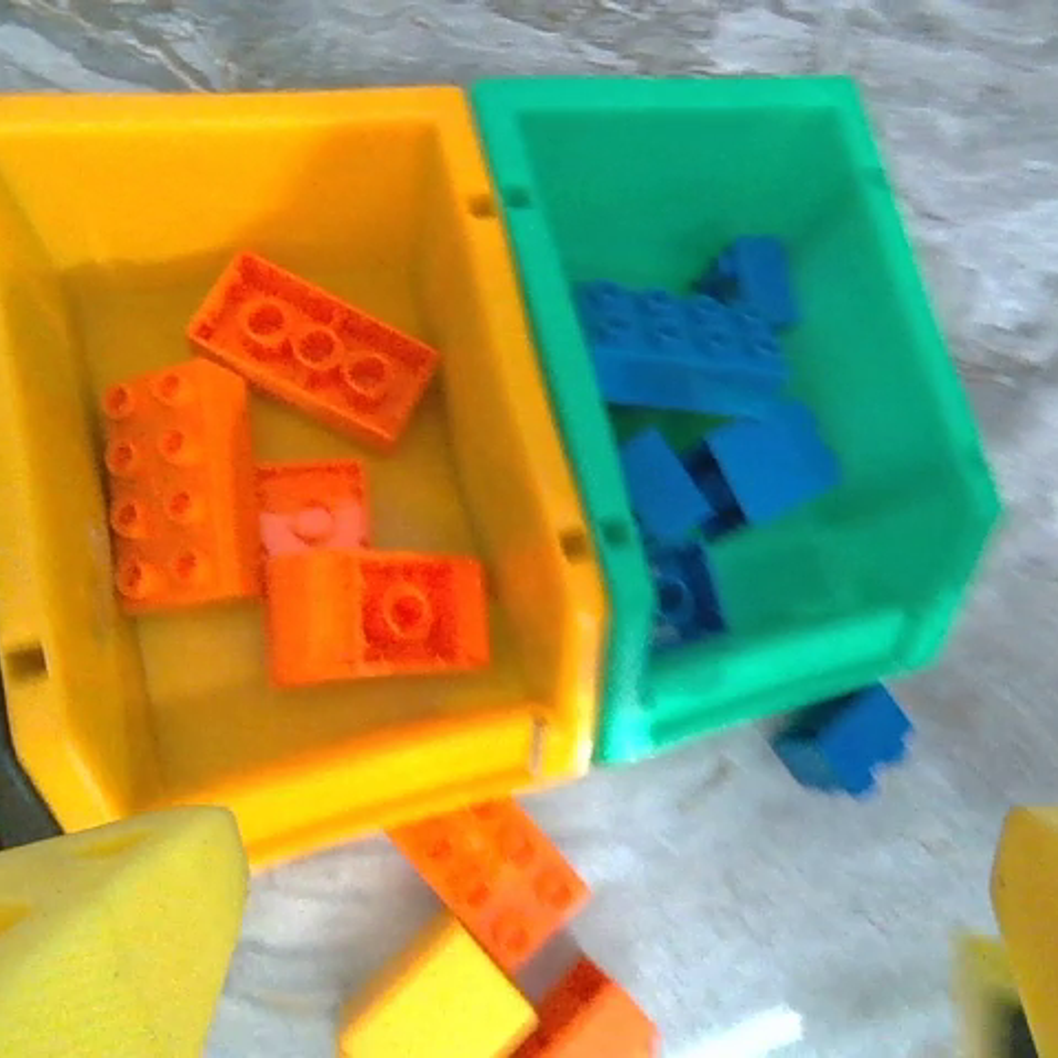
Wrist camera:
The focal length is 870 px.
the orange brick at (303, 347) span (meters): 0.06
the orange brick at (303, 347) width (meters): 0.03
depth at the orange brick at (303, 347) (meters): 0.25
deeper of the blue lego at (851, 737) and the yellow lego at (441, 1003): blue lego
